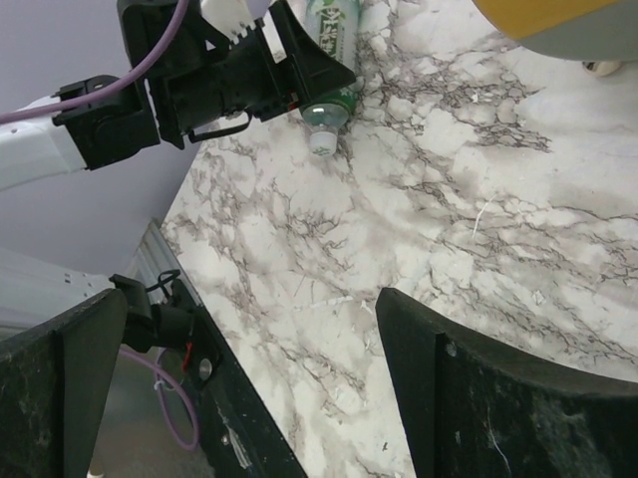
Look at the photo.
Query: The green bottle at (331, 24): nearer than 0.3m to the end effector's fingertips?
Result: no
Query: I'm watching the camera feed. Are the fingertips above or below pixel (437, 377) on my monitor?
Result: above
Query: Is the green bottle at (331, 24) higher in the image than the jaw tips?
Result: yes
